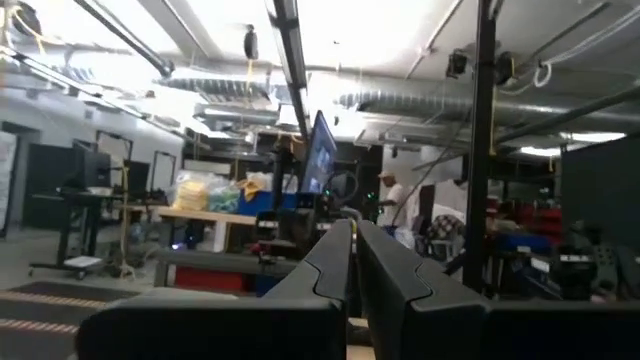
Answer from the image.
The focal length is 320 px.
Of the spot at pixel (137, 15) and the spot at pixel (135, 125), the more distant from the viewpoint is the spot at pixel (135, 125).
Of the spot at pixel (136, 189) and the spot at pixel (225, 287), the more distant from the viewpoint is the spot at pixel (136, 189).
Of the spot at pixel (72, 47) and the spot at pixel (54, 279), the more distant from the viewpoint is the spot at pixel (72, 47).
The direct distance between the spot at pixel (72, 47) and the spot at pixel (225, 287) works out to 3.97m.
